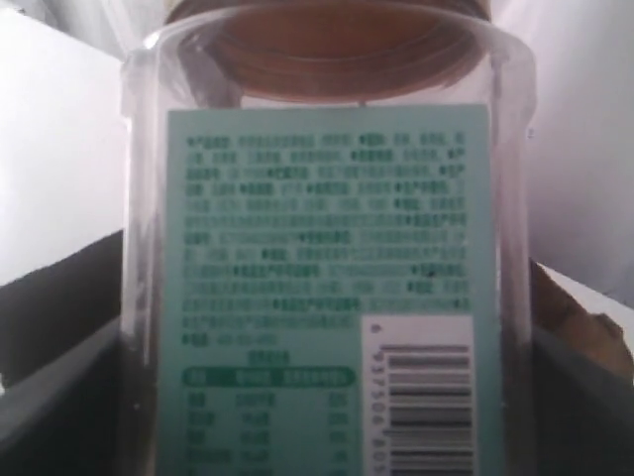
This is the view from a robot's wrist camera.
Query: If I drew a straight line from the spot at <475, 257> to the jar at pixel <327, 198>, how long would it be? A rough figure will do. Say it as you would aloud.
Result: Two centimetres
